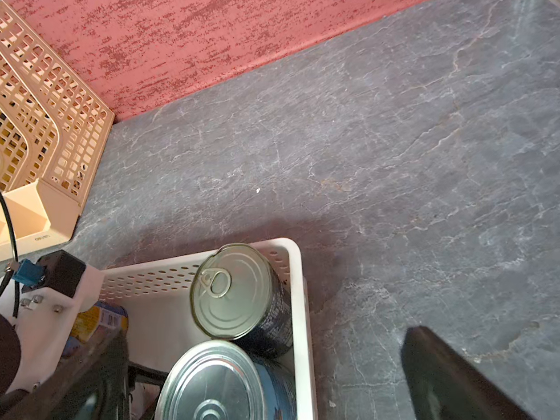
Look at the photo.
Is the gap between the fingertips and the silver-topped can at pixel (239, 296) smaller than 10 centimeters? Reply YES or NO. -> NO.
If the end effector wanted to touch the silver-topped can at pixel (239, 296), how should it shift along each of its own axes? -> 1.8 centimeters left, 10.3 centimeters down, 11.4 centimeters forward.
